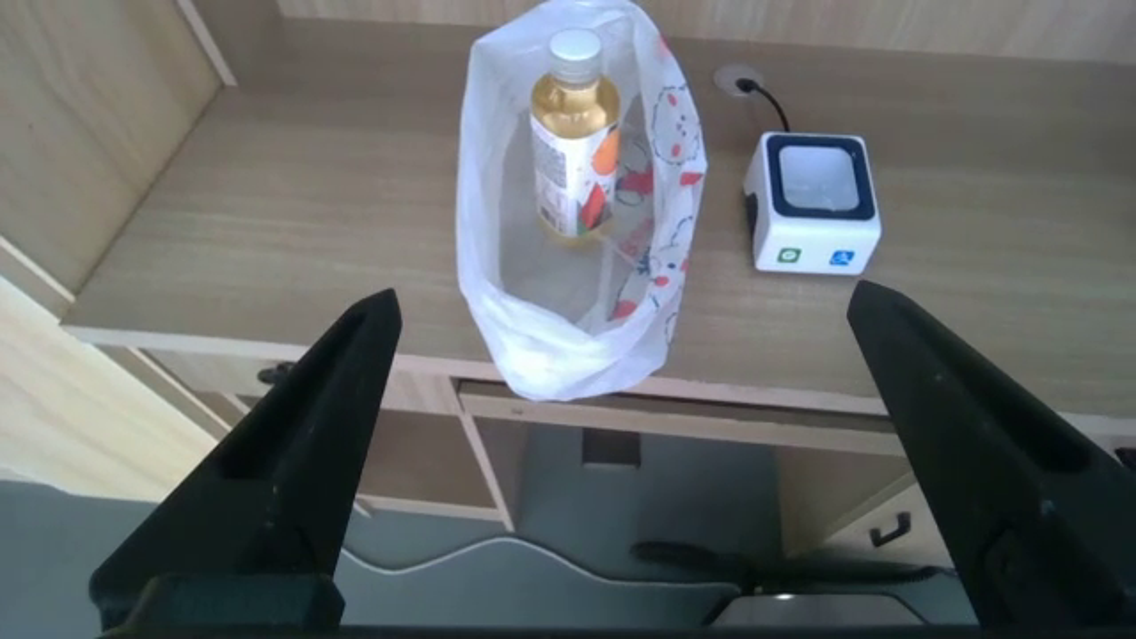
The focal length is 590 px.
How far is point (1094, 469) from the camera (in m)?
0.078
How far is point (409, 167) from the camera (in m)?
0.560
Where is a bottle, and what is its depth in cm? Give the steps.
Pixel: (574, 91)
Opposite edges: (533, 134), (618, 134)
Size in the image = 618 - 533 = 85 px
Actual size: about 6.2 cm
Distance = focal length * actual size / size in the image = 590 * 6.2 / 85 = 43.0 cm
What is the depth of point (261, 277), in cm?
48.7
